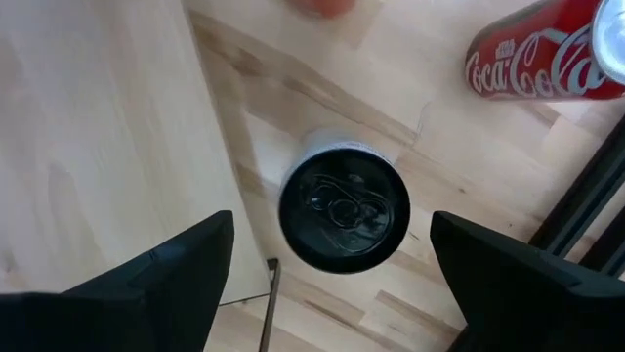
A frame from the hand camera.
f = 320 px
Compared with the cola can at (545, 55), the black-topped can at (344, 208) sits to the left in the photo.
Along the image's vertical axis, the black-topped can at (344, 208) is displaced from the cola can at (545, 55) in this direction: down.
